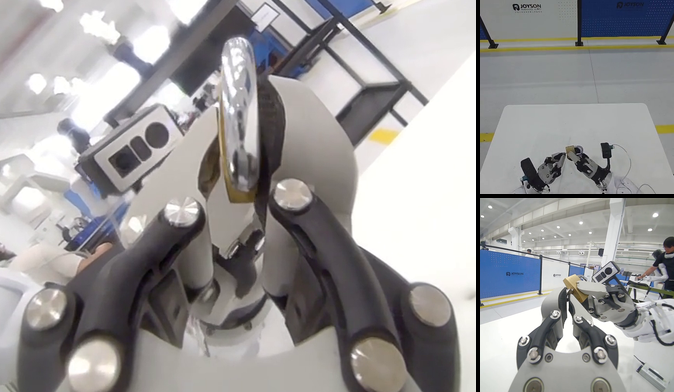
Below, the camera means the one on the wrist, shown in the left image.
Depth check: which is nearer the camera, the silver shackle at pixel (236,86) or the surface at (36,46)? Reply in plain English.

The silver shackle at pixel (236,86) is the nearer one.

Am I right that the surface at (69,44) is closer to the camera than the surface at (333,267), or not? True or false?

false

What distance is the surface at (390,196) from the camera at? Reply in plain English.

Maybe 0.51 meters.

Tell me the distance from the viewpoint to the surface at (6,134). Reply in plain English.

I'd estimate 5.19 meters.

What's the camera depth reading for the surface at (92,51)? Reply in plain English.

It's roughly 5.16 meters from the lens.

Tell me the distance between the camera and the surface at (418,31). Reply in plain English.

Somewhere near 2.70 meters.

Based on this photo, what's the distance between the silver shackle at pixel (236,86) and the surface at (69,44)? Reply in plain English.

Just about 5.87 meters.

